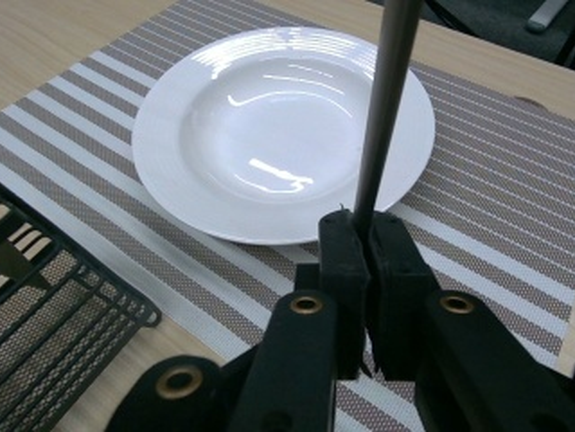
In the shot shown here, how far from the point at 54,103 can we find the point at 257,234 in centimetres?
25.2

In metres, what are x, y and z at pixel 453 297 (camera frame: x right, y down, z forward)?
(0.031, 0.015, 0.071)

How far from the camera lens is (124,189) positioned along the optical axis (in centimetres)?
29.8

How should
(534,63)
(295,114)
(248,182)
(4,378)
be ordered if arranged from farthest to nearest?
(534,63) → (295,114) → (248,182) → (4,378)

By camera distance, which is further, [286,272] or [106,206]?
[106,206]

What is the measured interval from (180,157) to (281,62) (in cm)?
12.2

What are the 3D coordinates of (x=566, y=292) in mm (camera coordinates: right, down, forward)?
(172, 47, 224)

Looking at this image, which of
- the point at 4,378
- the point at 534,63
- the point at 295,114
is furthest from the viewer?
the point at 534,63

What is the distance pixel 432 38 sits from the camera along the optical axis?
14.62 inches

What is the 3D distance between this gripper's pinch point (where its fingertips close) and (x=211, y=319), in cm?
15.3

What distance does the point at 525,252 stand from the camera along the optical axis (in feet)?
0.789

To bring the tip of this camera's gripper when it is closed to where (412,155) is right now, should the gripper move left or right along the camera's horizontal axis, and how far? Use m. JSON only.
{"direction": "right", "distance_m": 0.063}

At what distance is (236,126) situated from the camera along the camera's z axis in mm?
312

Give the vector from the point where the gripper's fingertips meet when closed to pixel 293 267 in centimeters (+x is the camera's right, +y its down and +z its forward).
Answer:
(-1.4, 2.6, 14.0)

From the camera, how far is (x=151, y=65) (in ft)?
1.237

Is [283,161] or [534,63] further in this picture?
[534,63]

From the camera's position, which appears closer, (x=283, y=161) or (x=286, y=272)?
(x=286, y=272)

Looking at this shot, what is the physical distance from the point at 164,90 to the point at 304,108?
108mm

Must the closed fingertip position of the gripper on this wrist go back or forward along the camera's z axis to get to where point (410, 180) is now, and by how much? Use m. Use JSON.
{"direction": "forward", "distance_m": 0.125}

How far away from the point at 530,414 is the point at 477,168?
268 mm

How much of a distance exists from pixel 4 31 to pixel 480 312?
1.727ft

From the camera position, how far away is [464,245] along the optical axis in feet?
0.812

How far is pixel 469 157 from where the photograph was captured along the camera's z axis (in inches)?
11.29

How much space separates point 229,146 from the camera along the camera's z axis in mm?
302

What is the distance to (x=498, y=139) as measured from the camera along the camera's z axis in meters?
0.294

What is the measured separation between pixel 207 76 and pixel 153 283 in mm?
166

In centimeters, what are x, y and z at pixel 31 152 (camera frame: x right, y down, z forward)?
(-20.2, -5.1, 32.7)
